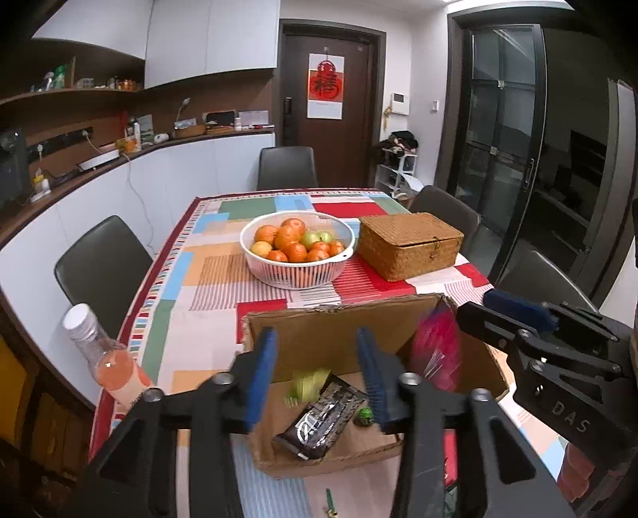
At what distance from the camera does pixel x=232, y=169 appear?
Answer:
roughly 1.67 m
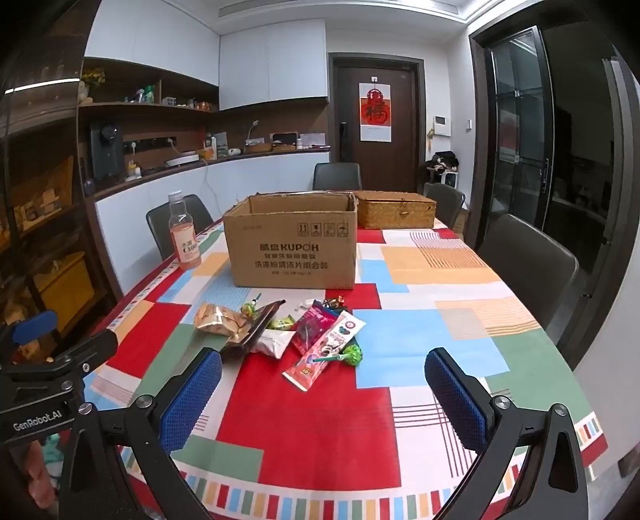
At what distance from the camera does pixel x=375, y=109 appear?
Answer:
roughly 2.13 m
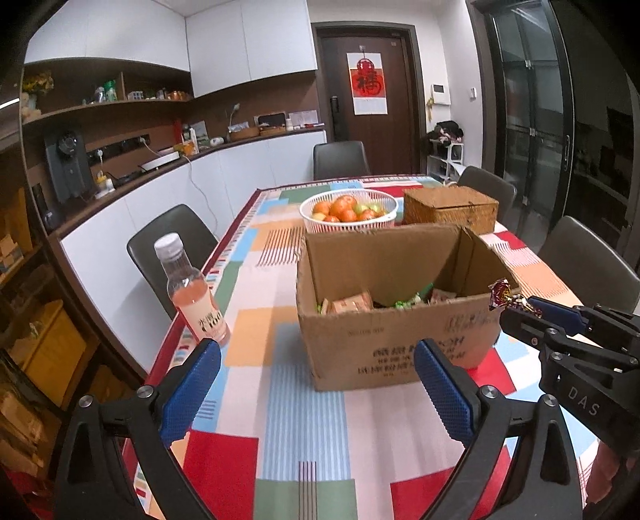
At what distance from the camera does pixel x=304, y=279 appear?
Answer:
roughly 0.26 m
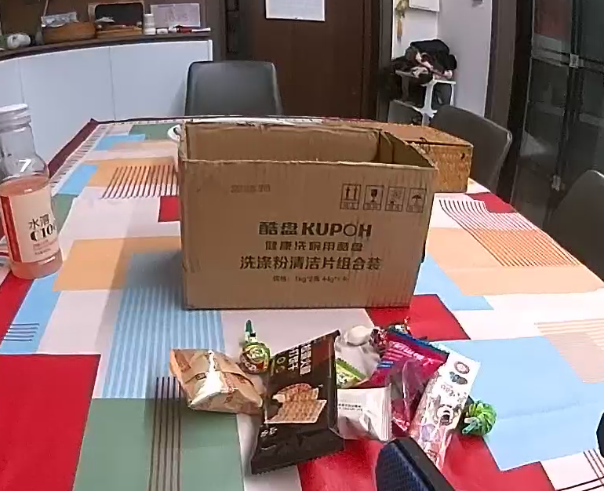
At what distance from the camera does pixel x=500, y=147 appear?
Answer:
roughly 0.98 m
